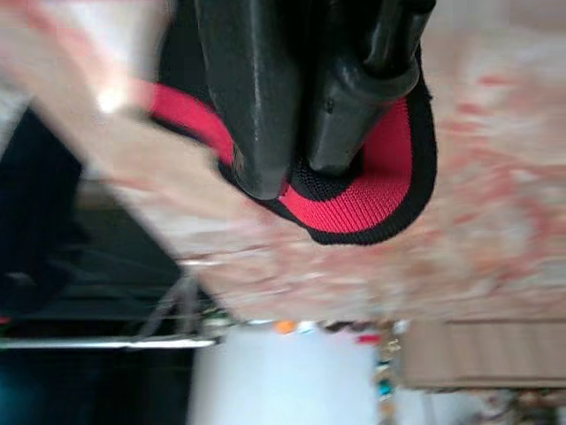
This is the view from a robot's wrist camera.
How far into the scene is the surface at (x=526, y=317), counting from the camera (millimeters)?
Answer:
871 millimeters, roughly.
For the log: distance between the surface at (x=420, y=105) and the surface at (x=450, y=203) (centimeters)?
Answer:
That's roughly 26.7 centimeters.
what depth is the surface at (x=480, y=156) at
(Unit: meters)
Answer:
I'd estimate 0.249 meters.
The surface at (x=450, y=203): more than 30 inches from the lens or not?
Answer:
no
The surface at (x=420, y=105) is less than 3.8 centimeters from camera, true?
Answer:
no
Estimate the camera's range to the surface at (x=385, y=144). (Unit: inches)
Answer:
That's 3.3 inches.
